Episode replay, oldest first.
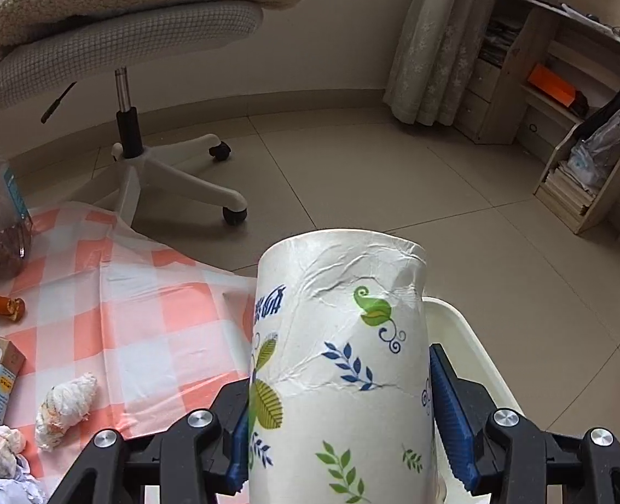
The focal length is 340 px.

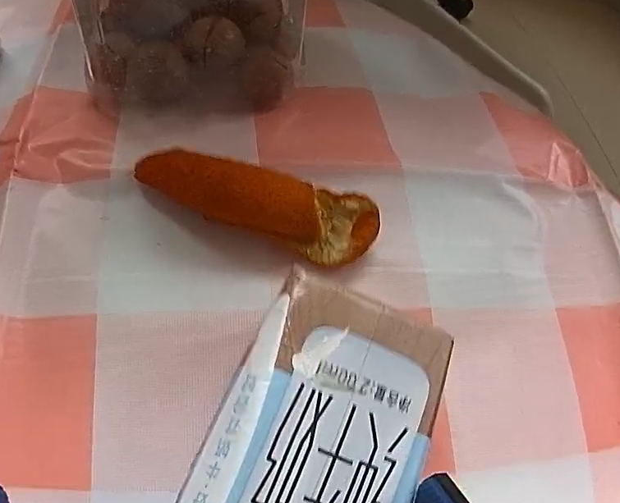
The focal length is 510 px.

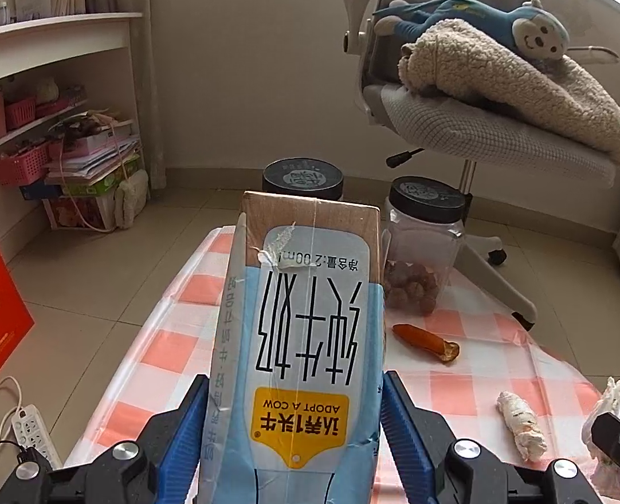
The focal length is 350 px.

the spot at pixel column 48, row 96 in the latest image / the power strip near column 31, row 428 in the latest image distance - 102.3 centimetres.
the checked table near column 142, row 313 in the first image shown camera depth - 31.0 centimetres.
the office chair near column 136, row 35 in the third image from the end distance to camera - 34.0 centimetres.
